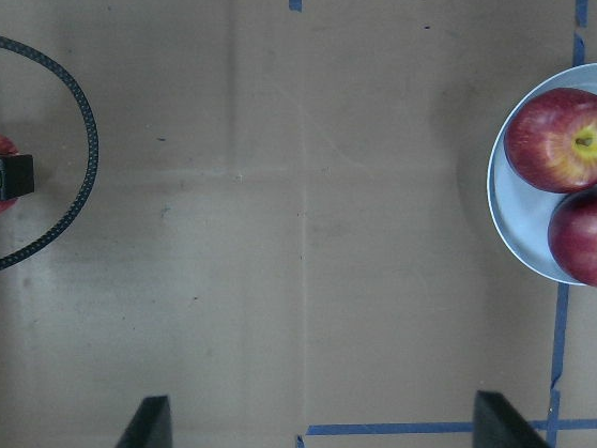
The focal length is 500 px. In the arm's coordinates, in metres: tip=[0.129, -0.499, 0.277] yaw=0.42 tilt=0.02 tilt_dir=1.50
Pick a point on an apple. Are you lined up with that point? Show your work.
Apple: at (564, 136)
Spot straight below the gripper: (295, 267)
Error right in the picture ≈ 0.192 m
Error up in the picture ≈ 0.103 m
Picture right, in the arm's axes = (cos(yaw), sin(yaw)) = (cos(0.42), sin(0.42)) = (0.913, 0.408)
Picture up, in the arm's axes = (-sin(yaw), cos(yaw)) = (-0.408, 0.913)
Move = error right × picture right + error up × picture up = 0.192 × (0.913, 0.408) + 0.103 × (-0.408, 0.913) = (0.133, 0.172) m
Goal = tip + move = (0.129, -0.499) + (0.133, 0.172) = (0.262, -0.327) m
Length of the move = √(0.133² + 0.172²) = 0.217 m
Lined up (within 0.02 m)? 0.217 ≥ 0.02, so no
